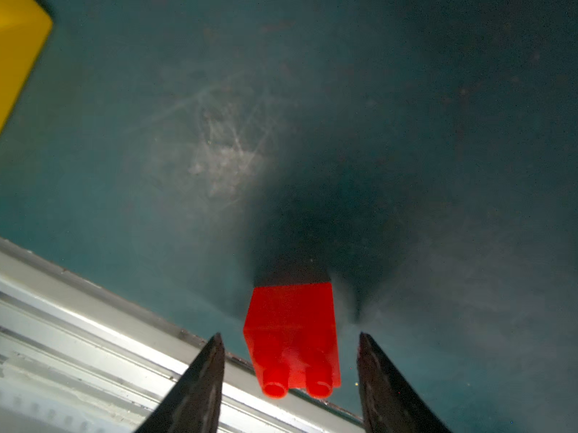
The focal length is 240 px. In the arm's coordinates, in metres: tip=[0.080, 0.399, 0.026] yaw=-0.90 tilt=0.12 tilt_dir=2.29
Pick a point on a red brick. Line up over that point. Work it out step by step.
Red brick: at (292, 318)
Spot straight below the gripper: (283, 351)
Offset right in the picture ≈ 0.003 m
Offset up in the picture ≈ 0.021 m
Picture right, in the arm's axes = (cos(yaw), sin(yaw)) = (cos(-0.90), sin(-0.90)) = (0.622, -0.783)
Picture up, in the arm's axes = (-sin(yaw), cos(yaw)) = (0.783, 0.622)
Move = offset right * picture right + offset up * picture up = 0.003 * (0.622, -0.783) + 0.021 * (0.783, 0.622) = (0.018, 0.011) m
New position = tip + move = (0.080, 0.399) + (0.018, 0.011) = (0.098, 0.410) m
Length of the move = sqrt(0.018^2 + 0.011^2) = 0.021 m
Lined up already (within 0.02 m)? 0.021 >= 0.02, so no
